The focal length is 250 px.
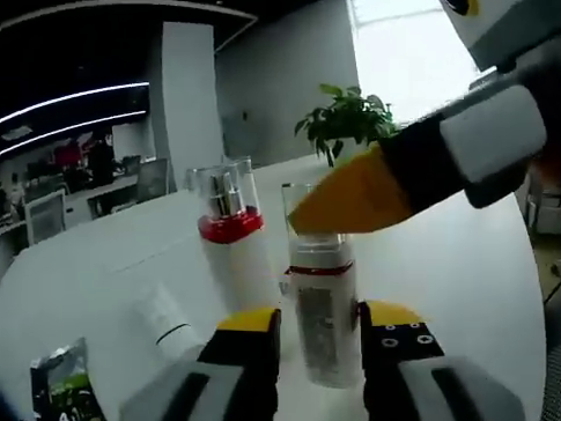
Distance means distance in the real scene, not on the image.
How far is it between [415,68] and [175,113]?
103.01 inches

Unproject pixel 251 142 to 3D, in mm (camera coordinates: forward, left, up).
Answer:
(3463, 440, 975)

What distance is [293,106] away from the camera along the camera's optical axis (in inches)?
109.64

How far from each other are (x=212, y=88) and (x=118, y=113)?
2859mm

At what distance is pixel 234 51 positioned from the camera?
3.262 m

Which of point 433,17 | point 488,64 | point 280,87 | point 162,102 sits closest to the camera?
point 488,64

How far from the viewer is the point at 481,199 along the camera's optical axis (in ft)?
0.195

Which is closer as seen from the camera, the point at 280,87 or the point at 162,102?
the point at 162,102

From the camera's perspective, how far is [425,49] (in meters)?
1.602

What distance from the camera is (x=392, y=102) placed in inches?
80.17

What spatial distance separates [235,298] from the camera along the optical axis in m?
0.159

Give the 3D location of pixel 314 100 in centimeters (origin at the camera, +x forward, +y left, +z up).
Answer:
(256.2, -35.4, 125.5)

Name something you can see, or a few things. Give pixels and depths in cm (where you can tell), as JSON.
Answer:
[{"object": "clear-capped bottle", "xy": [323, 307]}, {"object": "white tube", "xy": [167, 323], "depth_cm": 20.0}, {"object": "red-collared bottle", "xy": [230, 243], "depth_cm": 14.3}]

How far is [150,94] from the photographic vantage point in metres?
2.649

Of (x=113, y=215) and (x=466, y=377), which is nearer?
(x=466, y=377)

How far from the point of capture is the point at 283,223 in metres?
0.479

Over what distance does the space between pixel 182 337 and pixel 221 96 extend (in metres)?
4.140

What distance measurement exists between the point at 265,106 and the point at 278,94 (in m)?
0.284
